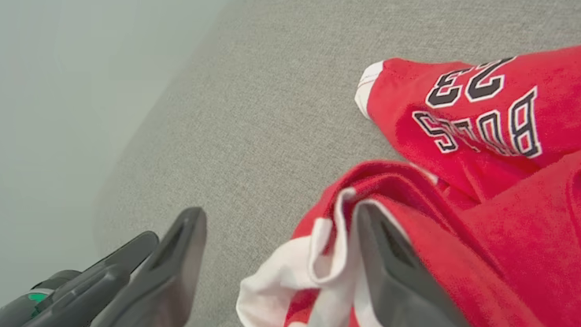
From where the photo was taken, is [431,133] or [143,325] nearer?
[143,325]

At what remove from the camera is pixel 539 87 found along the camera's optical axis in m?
0.147

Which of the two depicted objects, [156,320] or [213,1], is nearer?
[156,320]

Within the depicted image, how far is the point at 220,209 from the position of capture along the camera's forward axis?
1.020 ft

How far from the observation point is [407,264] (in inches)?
3.36

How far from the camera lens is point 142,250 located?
19.3 cm

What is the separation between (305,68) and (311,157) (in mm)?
94

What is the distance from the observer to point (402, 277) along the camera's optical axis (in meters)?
0.080

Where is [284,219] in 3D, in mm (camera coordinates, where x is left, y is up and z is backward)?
(4, -37, -259)

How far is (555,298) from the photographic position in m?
0.108

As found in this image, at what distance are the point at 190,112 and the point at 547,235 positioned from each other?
37.6 centimetres

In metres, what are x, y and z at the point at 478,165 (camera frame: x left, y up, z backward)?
(-0.084, -0.001, -0.179)

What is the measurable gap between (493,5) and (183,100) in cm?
33.7

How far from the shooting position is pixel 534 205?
0.393 feet

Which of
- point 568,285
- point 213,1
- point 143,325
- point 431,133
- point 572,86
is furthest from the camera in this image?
point 213,1

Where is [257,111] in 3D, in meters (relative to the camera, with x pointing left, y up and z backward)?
(0.028, 0.045, -0.341)

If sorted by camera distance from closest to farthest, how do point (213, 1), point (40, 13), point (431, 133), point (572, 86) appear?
point (572, 86)
point (431, 133)
point (40, 13)
point (213, 1)

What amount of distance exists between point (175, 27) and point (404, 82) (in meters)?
0.808

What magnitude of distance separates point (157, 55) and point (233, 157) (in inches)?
26.28

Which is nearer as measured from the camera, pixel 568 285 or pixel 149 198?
pixel 568 285

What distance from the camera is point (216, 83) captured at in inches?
16.86

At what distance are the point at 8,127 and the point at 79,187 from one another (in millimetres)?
188

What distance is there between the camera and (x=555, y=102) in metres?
0.141
